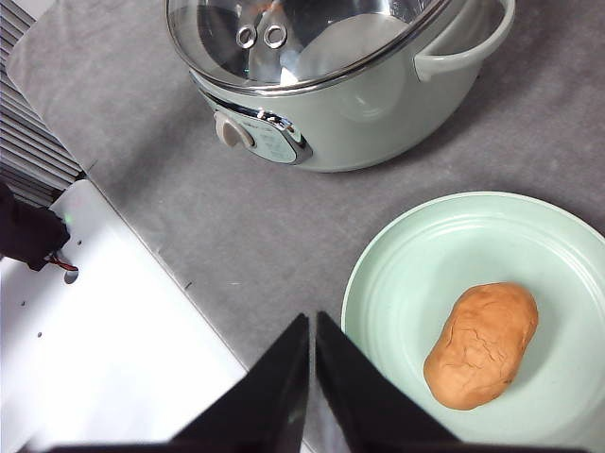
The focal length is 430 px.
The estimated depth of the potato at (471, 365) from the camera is 26 centimeters.
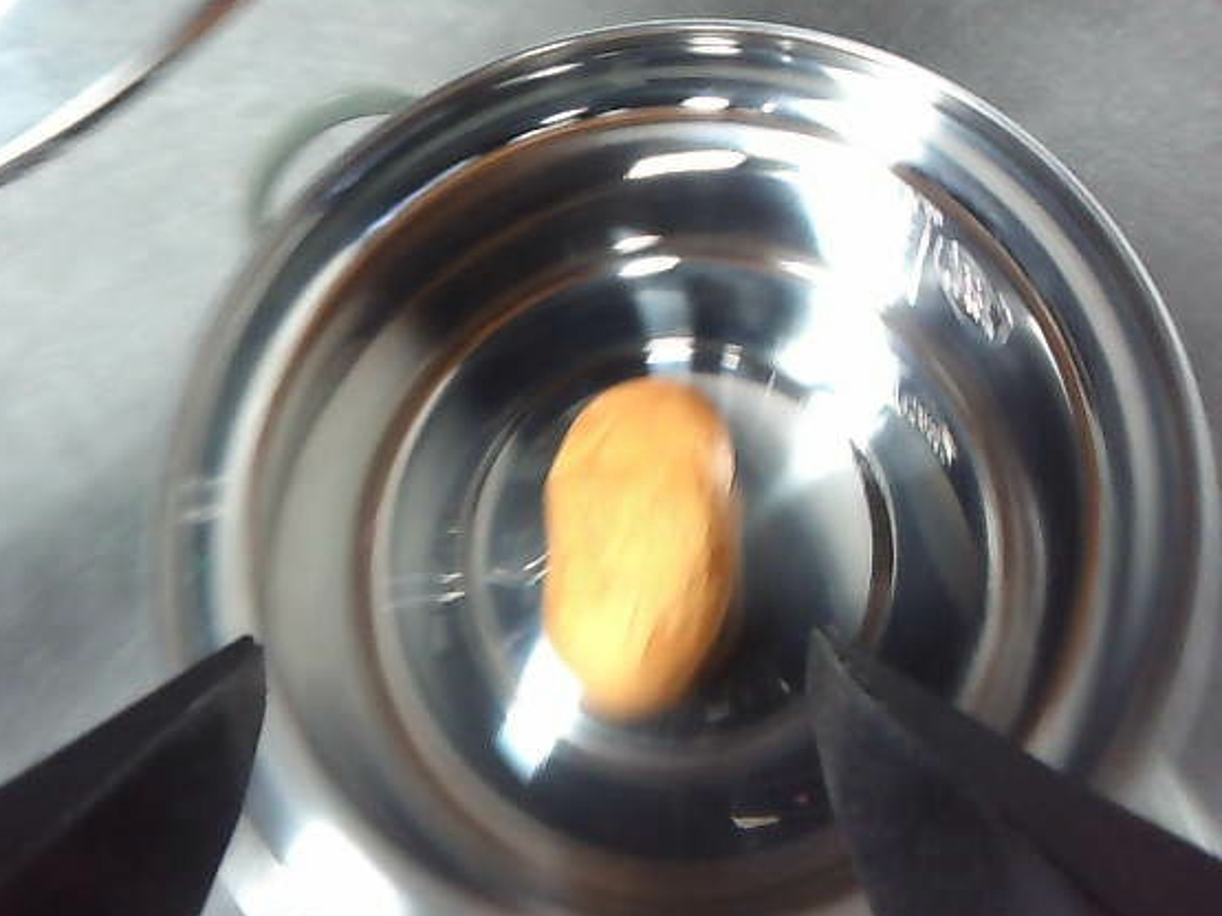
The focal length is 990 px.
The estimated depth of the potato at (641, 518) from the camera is 26 centimeters.
